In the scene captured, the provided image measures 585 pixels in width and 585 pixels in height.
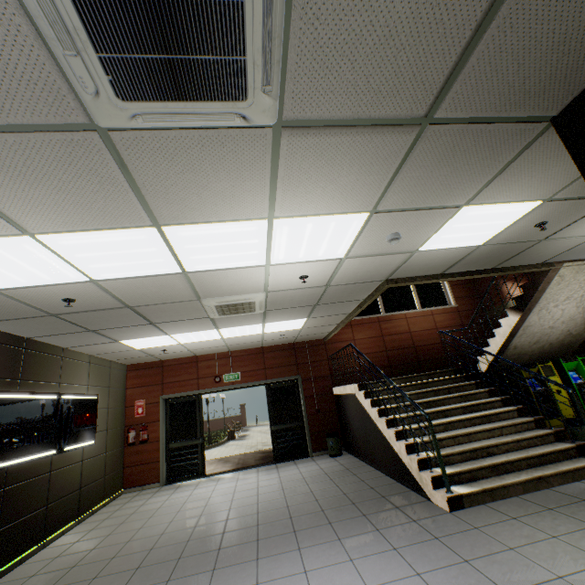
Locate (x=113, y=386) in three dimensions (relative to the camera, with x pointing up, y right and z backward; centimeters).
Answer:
(-247, -471, -771)

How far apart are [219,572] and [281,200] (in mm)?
4060

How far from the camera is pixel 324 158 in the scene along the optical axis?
2105 millimetres

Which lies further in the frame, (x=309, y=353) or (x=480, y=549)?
(x=309, y=353)

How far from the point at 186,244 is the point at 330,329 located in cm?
594

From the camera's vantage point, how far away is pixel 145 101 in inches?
58.3

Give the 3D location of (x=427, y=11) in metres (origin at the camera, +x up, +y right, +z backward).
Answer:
(1.29, 0.62, -1.34)

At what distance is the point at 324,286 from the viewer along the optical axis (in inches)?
187

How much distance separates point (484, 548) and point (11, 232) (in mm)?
5223

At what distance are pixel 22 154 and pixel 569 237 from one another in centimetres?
626

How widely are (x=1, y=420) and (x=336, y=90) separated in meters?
5.91

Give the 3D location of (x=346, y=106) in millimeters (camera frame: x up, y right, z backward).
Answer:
(1106, 323, -1739)

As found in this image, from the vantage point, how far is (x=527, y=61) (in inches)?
64.8

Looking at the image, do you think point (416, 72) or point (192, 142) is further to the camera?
point (192, 142)

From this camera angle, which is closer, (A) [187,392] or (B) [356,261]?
(B) [356,261]

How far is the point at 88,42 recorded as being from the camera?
3.99ft

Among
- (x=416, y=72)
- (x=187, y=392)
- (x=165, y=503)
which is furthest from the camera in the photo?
(x=187, y=392)

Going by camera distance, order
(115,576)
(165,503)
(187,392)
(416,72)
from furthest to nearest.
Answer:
(187,392)
(165,503)
(115,576)
(416,72)

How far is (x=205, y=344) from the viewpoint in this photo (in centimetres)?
754

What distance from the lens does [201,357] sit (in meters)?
8.93

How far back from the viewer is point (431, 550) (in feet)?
10.0

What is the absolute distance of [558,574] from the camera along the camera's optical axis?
2.45 m

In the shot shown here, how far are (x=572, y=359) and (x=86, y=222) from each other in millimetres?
8746
